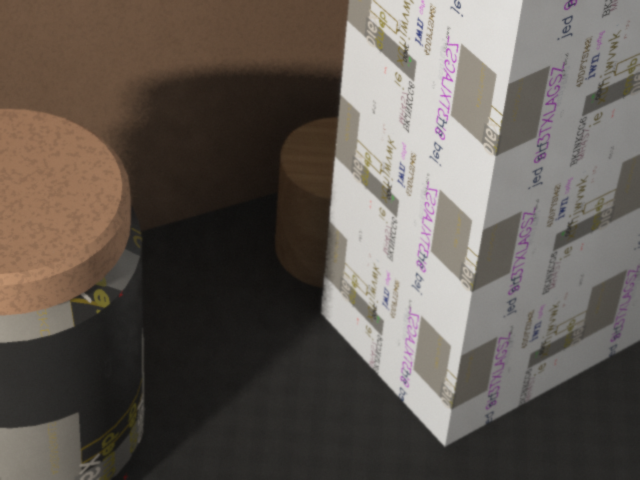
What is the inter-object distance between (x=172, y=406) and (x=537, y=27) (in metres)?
0.184

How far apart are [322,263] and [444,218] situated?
0.095 meters

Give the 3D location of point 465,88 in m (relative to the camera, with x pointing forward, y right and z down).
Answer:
(0.467, 0.038, -0.039)

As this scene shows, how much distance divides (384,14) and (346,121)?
0.049m

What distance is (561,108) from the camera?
472mm

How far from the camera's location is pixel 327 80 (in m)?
0.602

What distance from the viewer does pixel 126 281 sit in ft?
1.563

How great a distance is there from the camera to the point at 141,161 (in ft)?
1.931

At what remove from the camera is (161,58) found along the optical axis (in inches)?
22.13

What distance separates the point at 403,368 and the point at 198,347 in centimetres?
6.8

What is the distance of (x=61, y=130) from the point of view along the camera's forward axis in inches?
19.18

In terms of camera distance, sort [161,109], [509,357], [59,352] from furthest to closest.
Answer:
[161,109] > [509,357] > [59,352]

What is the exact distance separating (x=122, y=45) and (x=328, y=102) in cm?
8.6

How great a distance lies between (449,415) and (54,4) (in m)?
0.169

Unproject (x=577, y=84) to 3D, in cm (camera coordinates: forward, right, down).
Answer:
(47.0, 6.7, -4.0)

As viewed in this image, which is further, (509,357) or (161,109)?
(161,109)

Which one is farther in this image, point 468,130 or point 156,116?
point 156,116

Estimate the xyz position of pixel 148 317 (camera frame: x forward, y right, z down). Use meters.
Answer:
(0.584, -0.055, 0.025)

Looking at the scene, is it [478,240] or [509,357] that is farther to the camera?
[509,357]

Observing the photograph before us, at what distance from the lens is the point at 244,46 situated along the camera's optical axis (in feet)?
1.884

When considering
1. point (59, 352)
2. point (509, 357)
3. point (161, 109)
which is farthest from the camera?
point (161, 109)

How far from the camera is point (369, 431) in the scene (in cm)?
55.6

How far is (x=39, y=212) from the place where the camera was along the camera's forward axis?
46.5 cm
